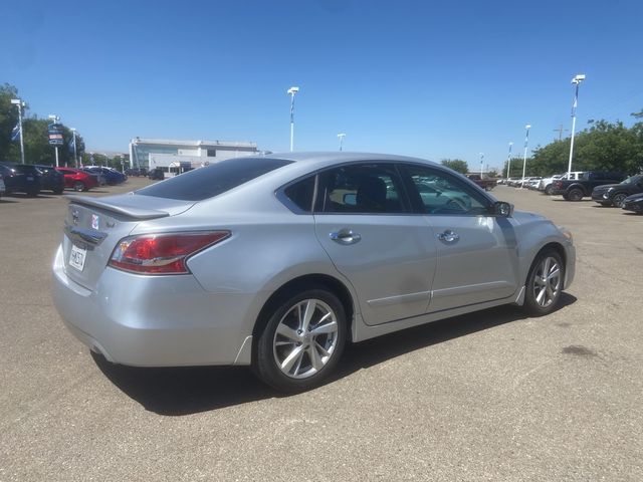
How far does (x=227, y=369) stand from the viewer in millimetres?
3832

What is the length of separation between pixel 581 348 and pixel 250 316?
9.41 feet

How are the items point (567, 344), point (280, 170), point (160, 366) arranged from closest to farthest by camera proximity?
point (160, 366), point (280, 170), point (567, 344)

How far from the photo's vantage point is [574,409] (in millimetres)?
3203

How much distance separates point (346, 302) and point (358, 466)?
48.7 inches

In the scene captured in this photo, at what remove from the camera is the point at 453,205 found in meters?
4.43

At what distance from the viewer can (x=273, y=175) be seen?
348 cm

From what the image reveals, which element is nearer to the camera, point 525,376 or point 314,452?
point 314,452

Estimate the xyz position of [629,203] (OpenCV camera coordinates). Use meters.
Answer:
(12.02, -1.47, 19.94)

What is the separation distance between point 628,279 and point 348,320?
5325mm

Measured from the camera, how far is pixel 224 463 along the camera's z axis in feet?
8.51

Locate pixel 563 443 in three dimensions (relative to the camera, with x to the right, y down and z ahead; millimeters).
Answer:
(1333, 1117, 2818)

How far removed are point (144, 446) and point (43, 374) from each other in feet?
4.44

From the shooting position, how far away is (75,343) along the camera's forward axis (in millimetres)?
4184

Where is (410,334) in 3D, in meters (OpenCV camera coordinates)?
(0.80, 0.84, 4.59)

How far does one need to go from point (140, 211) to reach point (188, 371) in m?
1.38

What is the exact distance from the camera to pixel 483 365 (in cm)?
388

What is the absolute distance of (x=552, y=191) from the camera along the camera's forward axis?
109ft

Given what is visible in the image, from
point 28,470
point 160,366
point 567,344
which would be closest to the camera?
point 28,470

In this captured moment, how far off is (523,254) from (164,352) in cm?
340

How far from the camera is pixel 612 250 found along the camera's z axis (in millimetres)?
10008

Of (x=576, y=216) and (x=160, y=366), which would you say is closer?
(x=160, y=366)

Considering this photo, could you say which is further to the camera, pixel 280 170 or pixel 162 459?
pixel 280 170
